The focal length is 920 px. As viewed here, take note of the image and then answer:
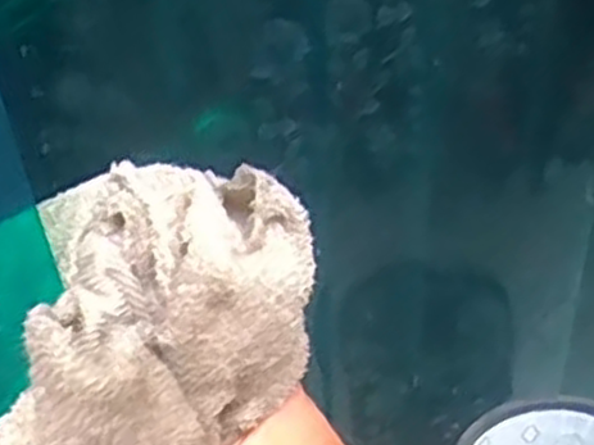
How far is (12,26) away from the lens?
0.627 metres

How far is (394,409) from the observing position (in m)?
1.008

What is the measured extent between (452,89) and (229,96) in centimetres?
21.2

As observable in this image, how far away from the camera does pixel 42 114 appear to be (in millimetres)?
663

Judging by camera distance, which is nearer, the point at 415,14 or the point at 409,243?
the point at 415,14

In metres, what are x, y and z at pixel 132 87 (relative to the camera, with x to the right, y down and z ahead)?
(-0.118, -0.097, 0.694)

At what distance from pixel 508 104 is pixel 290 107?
235mm

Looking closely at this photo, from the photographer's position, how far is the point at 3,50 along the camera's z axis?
63.0 centimetres

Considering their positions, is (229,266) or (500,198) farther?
(500,198)

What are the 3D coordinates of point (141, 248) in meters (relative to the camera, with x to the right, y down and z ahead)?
(-0.042, 0.007, 0.260)

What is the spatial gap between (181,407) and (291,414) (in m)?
0.048

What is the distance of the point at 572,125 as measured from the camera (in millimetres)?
942

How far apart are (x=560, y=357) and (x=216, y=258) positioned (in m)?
0.966

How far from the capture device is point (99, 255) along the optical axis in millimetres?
255

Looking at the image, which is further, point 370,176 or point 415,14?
point 370,176

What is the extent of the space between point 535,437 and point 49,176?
661 millimetres

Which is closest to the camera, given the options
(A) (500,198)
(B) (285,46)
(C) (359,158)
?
(B) (285,46)

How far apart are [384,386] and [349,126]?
32.1cm

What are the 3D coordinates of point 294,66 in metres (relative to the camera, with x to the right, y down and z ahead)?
(-0.001, -0.125, 0.751)

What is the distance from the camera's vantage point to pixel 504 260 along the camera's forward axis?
3.299 ft

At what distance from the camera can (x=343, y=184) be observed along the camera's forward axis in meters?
0.851

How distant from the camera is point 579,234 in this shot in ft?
3.437

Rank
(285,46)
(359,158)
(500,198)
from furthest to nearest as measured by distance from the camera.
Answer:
(500,198), (359,158), (285,46)
